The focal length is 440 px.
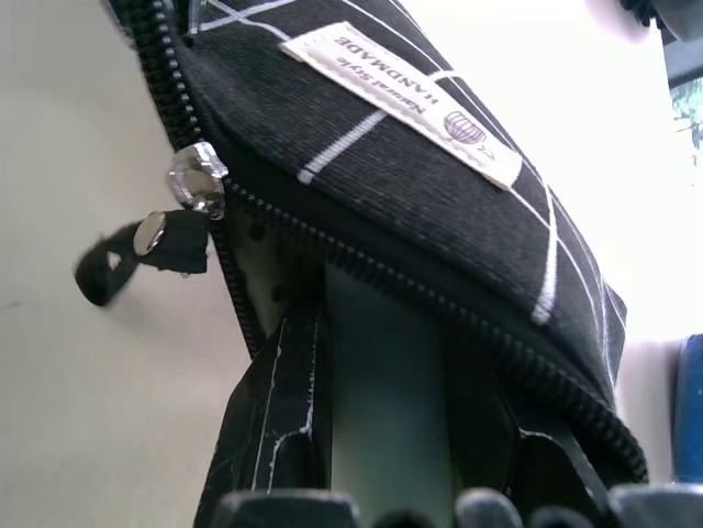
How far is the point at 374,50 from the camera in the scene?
0.09m

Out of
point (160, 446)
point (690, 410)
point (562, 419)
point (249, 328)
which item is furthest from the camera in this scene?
point (690, 410)

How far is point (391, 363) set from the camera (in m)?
0.08

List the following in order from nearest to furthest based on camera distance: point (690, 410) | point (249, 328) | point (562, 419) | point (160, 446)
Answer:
1. point (562, 419)
2. point (249, 328)
3. point (160, 446)
4. point (690, 410)

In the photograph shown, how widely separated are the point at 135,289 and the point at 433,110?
0.310 ft

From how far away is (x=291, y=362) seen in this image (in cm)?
6.7

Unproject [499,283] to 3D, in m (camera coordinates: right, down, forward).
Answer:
(0.022, 0.003, 0.061)

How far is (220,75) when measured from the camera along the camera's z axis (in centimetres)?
7.1

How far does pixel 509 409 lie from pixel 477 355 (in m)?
0.01

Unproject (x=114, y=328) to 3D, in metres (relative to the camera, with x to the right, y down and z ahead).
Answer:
(-0.064, 0.018, 0.119)

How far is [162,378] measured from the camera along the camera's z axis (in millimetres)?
124

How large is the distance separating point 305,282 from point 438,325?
3.1 cm

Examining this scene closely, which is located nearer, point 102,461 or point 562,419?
point 562,419

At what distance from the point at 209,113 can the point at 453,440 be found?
68mm

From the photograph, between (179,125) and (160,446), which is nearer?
(179,125)

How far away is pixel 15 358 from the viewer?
10.6 cm

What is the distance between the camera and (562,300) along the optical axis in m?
0.07

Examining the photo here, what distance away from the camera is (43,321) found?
110 millimetres

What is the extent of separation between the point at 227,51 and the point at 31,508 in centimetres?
11.4

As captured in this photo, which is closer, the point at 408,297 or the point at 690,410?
the point at 408,297

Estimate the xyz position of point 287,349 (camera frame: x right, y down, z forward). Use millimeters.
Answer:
(-9, 14, 70)

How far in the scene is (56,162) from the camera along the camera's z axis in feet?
0.39
